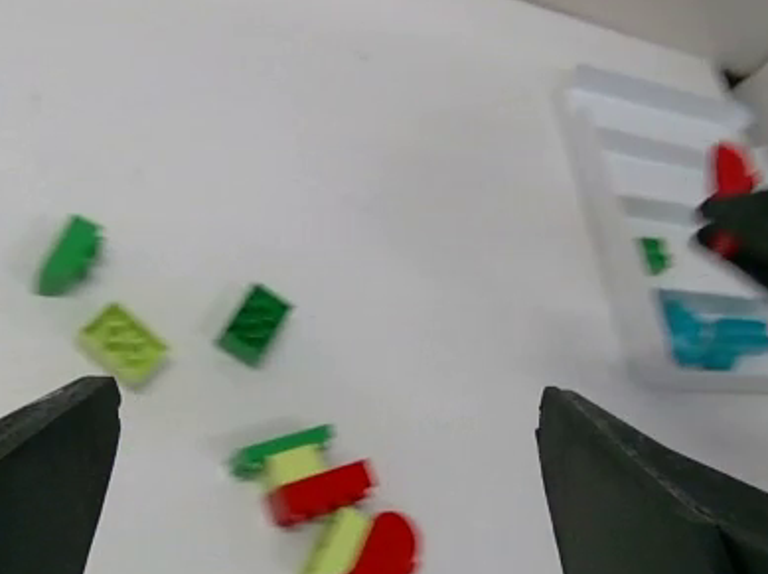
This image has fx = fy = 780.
To stop the red lego brick @ (322,494) from being pushed sideways into the yellow-green brick @ (115,338), which side of the red lego brick @ (322,494) should a stopper go on, right or left, as the camera sees it?
left
A card covers exactly one half of the image, left or right. Which half must it be if the yellow-green brick @ (115,338) is showing?
right
